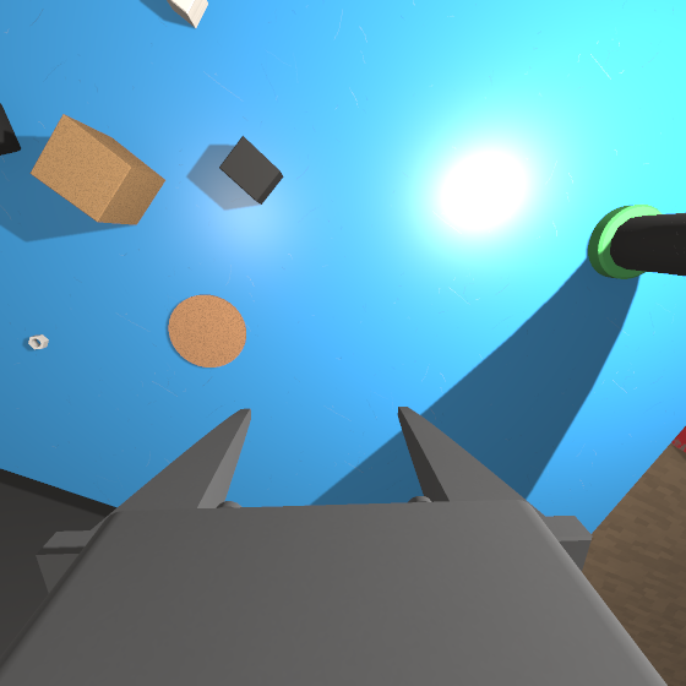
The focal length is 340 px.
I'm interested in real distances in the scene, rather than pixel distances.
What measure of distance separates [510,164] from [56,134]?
46.5cm

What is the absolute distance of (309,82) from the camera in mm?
371

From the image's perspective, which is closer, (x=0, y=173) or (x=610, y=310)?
(x=0, y=173)

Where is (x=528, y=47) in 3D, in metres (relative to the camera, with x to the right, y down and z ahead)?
(0.202, -0.323, 0.375)

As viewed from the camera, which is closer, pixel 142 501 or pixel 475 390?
pixel 142 501

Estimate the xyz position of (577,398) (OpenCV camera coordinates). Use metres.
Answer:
(0.347, 0.083, 0.509)

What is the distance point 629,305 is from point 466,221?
0.264 m

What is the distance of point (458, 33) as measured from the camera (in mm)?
367

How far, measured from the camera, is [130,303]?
425 millimetres

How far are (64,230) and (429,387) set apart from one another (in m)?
0.492

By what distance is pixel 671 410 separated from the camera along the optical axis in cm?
52.6

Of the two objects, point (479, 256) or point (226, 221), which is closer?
point (226, 221)

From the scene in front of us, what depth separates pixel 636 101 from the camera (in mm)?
398

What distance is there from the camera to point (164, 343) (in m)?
0.443

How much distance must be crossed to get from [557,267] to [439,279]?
0.158 meters

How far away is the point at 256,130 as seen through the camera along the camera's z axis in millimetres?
380

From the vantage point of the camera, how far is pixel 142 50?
353 millimetres
